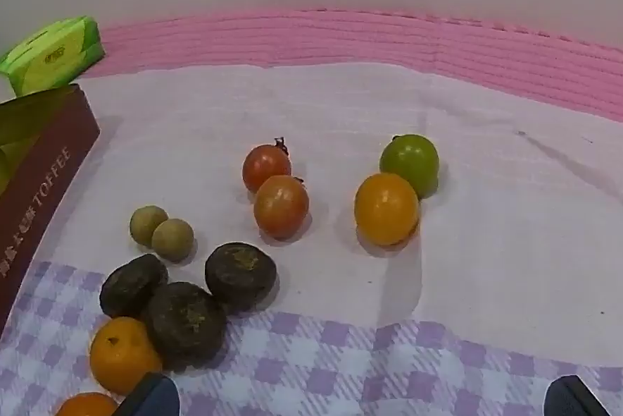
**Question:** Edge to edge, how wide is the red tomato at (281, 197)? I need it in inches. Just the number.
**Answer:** 1.2

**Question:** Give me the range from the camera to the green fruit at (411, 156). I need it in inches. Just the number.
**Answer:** 9.6

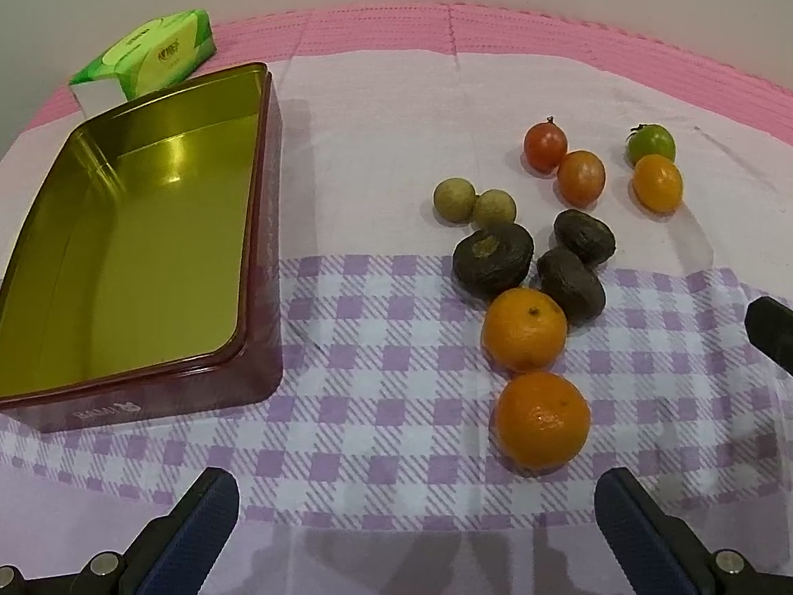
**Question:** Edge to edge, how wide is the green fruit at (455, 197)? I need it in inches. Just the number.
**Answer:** 0.9

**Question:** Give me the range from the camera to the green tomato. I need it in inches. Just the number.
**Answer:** 9.4

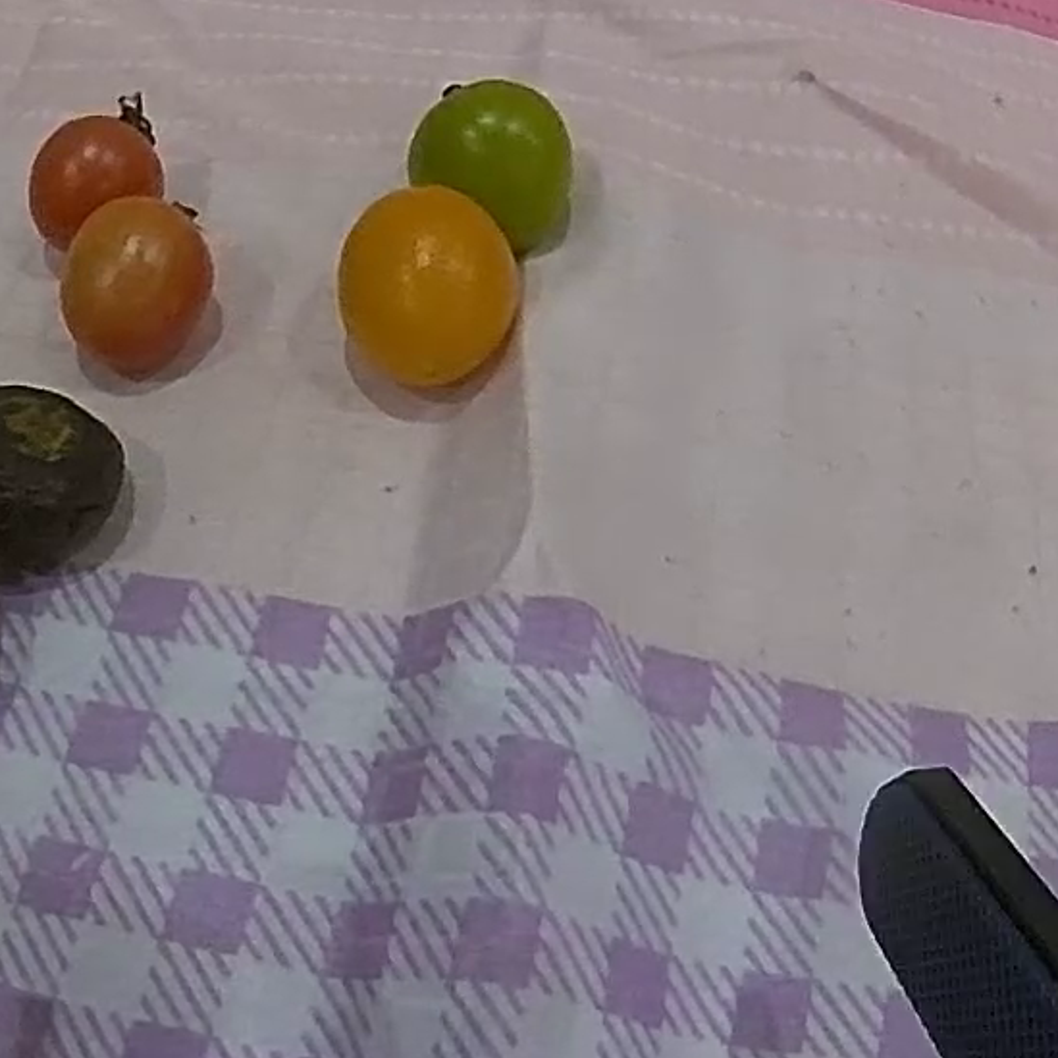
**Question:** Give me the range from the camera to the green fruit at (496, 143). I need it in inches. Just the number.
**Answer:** 9.4

